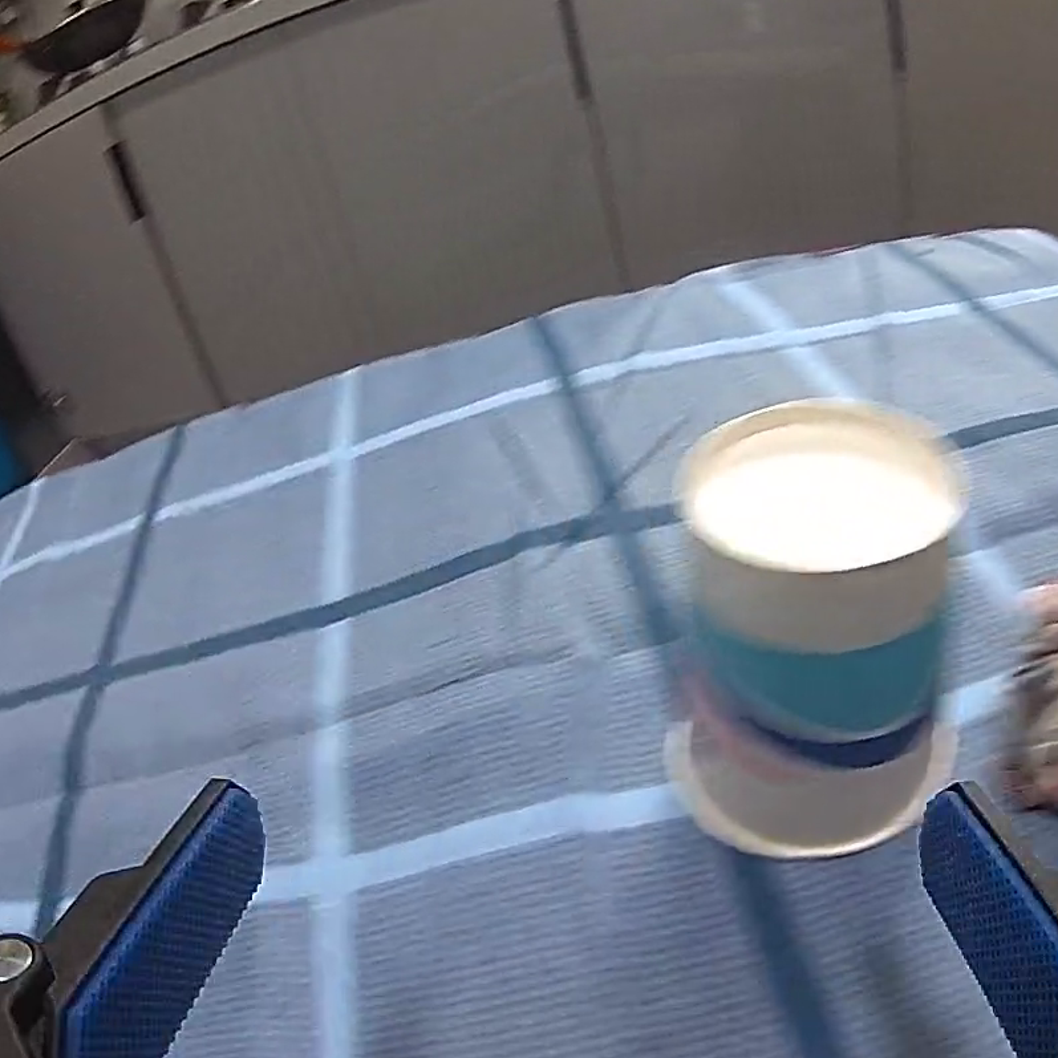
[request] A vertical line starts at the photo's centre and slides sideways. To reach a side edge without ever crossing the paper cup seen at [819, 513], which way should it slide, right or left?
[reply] left
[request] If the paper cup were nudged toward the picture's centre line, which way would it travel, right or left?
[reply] left
